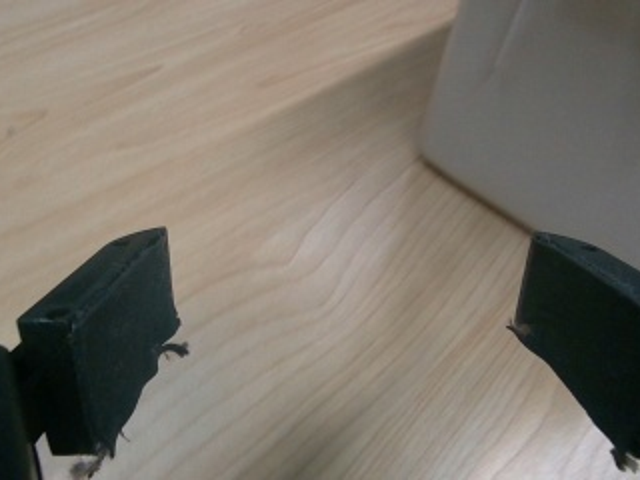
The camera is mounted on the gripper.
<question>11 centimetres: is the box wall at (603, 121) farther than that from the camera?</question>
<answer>Yep</answer>
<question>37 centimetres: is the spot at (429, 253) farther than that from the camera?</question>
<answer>Nope</answer>
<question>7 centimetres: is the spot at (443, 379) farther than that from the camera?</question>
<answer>Yep</answer>
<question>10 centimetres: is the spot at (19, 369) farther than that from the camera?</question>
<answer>Nope</answer>
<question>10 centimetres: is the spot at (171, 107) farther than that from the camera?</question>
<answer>Yep</answer>
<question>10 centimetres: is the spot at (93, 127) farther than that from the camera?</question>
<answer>Yep</answer>
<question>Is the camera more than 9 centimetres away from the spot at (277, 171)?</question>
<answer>Yep</answer>
